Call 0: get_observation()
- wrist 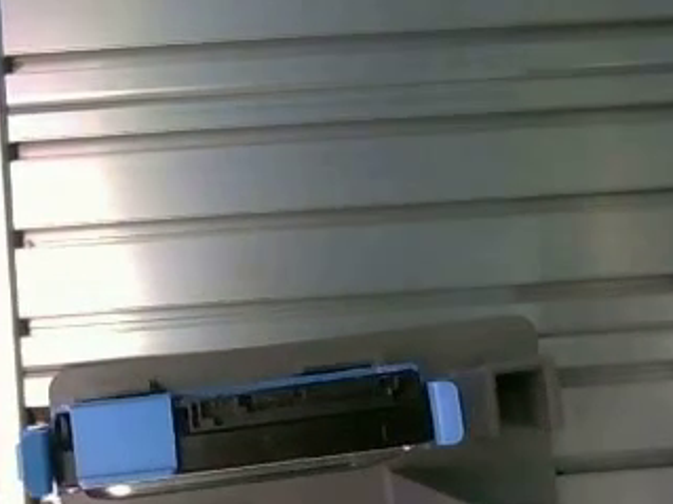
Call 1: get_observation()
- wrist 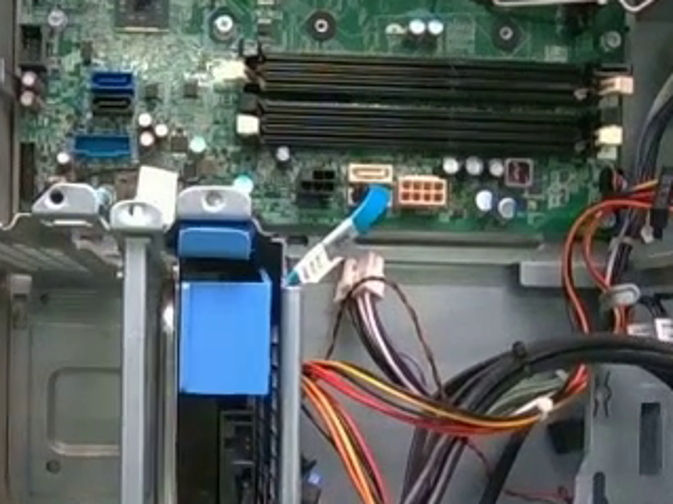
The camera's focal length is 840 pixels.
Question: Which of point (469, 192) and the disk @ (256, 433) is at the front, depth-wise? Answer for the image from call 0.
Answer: The disk @ (256, 433).

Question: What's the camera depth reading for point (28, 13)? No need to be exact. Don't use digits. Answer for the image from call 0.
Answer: Three hundred seventy-six millimetres.

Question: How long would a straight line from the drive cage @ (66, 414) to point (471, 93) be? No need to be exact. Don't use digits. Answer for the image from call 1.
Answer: Two hundred fourteen millimetres.

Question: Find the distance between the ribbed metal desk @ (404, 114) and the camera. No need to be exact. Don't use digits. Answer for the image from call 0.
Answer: Three hundred ninety-five millimetres.

